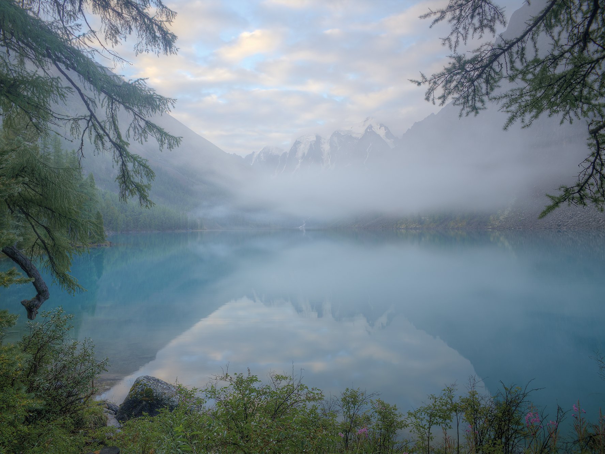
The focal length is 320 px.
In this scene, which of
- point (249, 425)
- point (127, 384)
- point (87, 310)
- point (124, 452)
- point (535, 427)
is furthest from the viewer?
point (87, 310)

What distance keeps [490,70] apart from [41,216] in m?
9.81

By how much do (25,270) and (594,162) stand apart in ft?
34.0

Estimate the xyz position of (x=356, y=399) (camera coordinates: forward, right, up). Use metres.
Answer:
(7.43, 1.23, -4.03)

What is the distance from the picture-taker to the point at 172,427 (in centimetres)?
486

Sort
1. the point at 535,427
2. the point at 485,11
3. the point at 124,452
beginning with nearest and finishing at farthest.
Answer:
the point at 124,452
the point at 485,11
the point at 535,427

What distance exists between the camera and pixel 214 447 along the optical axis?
3.95 m

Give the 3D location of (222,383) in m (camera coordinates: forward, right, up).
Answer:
(12.32, -3.19, -6.17)

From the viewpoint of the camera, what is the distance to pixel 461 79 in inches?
263

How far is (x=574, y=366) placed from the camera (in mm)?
15601

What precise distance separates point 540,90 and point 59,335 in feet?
35.5

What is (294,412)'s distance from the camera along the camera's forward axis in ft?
16.8

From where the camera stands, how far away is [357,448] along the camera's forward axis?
5.82 meters

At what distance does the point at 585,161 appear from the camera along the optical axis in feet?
16.7

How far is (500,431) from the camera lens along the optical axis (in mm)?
6483

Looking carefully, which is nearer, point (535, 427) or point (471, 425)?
point (471, 425)

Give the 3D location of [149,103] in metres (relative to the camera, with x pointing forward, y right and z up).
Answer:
(7.10, -3.53, 2.83)

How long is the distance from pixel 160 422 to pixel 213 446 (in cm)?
247

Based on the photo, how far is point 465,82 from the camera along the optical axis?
22.1 feet

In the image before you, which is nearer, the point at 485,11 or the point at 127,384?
the point at 485,11

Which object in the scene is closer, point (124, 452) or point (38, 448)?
point (38, 448)

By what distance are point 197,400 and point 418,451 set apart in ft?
16.9

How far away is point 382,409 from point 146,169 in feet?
25.9
